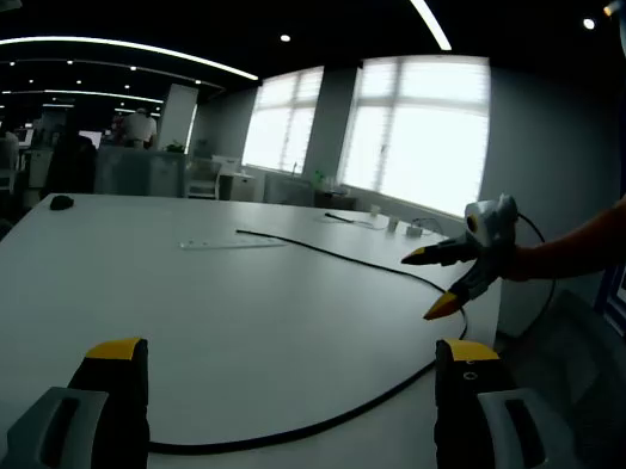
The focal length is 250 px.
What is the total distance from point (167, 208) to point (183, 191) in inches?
10.79

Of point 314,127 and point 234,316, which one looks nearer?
point 234,316

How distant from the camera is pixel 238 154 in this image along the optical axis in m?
4.845

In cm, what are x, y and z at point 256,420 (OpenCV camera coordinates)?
(-4.5, 16.1, 17.0)

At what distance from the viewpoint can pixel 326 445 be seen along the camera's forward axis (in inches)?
6.21

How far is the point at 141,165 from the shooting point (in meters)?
0.903

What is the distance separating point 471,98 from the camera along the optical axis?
195.9 cm

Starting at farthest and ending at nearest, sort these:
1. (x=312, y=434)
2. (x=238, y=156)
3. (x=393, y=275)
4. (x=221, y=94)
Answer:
(x=221, y=94) → (x=238, y=156) → (x=393, y=275) → (x=312, y=434)

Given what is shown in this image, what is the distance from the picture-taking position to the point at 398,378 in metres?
0.259

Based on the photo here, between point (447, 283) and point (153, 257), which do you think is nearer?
point (153, 257)

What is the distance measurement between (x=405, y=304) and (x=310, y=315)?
0.224 metres

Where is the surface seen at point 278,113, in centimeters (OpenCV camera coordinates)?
(-56.0, -209.4, 401.1)

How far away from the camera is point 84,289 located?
0.242 m

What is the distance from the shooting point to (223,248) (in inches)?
22.11

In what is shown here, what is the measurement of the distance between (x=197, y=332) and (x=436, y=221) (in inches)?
97.26

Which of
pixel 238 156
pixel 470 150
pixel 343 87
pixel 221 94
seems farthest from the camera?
pixel 221 94

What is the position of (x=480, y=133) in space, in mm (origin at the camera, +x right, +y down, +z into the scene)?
(1684, -979, 1953)

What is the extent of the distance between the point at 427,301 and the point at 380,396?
13.60 inches

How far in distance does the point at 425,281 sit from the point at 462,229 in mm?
1909

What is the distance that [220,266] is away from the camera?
0.464 metres

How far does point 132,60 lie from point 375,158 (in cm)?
516.1

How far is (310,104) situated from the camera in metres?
3.512

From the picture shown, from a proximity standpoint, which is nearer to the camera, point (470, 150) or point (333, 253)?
point (333, 253)
